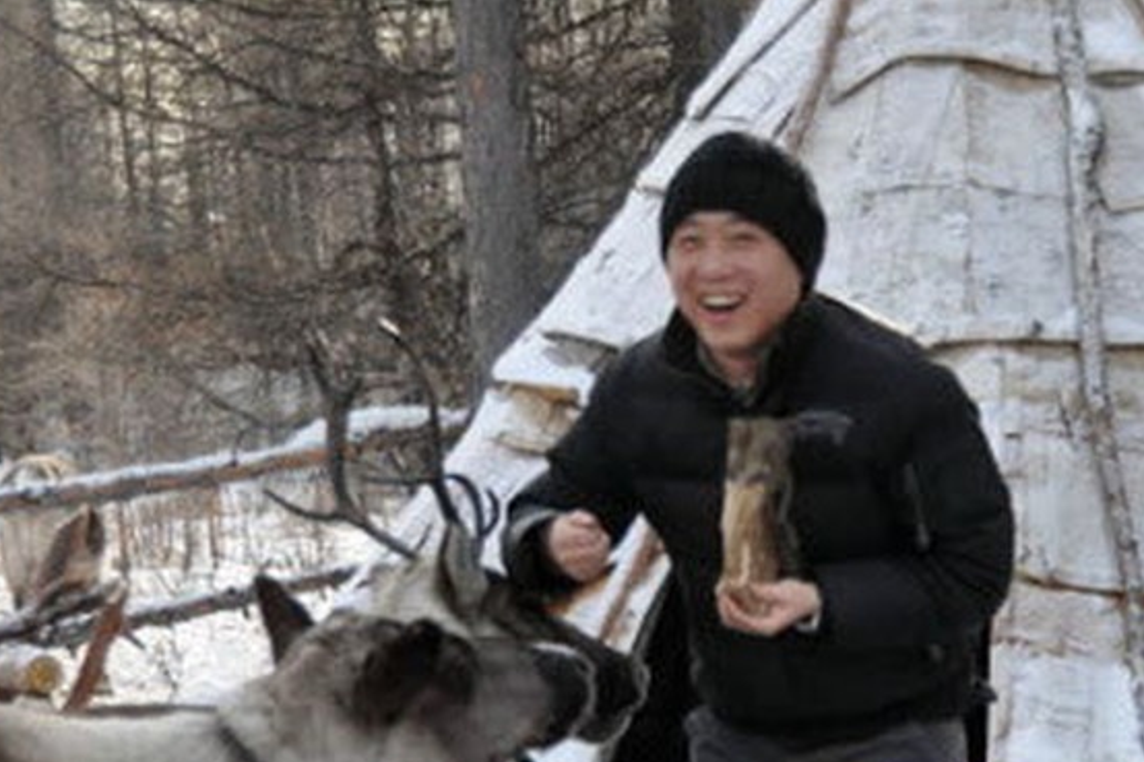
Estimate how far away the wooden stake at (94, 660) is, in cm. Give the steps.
Endpoints: (122, 593), (74, 711)
Real size ≈ 39.9 cm
Size in the image = √((122 − 74)² + (711 − 593)²) = 127 px
Focal length ≈ 2290 px
Depth = focal length × real size ÷ size in the image = 2290 × 39.9 ÷ 127 = 719.5 cm
